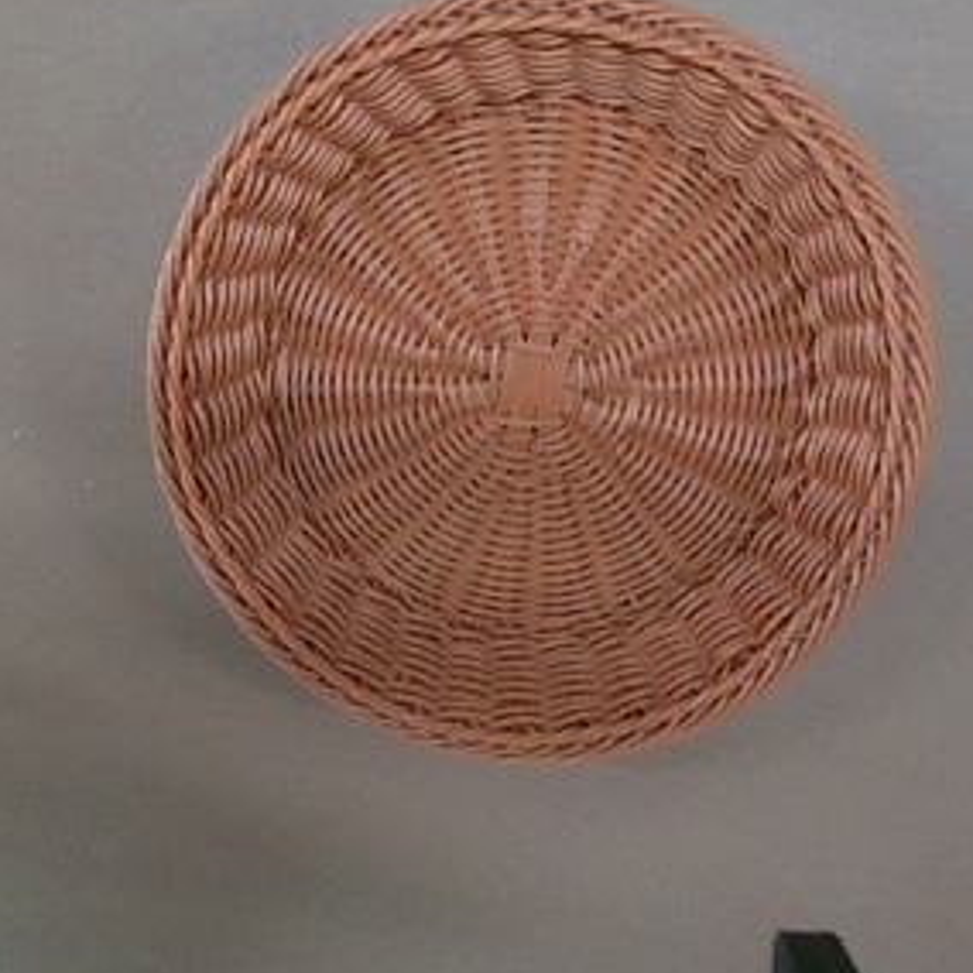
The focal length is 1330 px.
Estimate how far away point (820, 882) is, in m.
0.604
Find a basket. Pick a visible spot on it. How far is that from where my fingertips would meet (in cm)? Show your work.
Where the fingertips would meet: at (390, 950), depth ~ 16.3 cm
Basket: at (543, 303), depth ~ 52.8 cm
Forward = object depth - fingertip depth = 52.8 - 16.3 = 36.5 cm
Right of the fingertips ~ 3.4 cm
Down from the fingertips ~ -14.0 cm
Straight-line distance = sqrt(forward**2 + right**2 + down**2) = sqrt(36.5**2 + 3.4**2 + (-14.0)**2) = 39.2 cm
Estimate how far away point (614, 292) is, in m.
0.525
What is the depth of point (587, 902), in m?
0.611
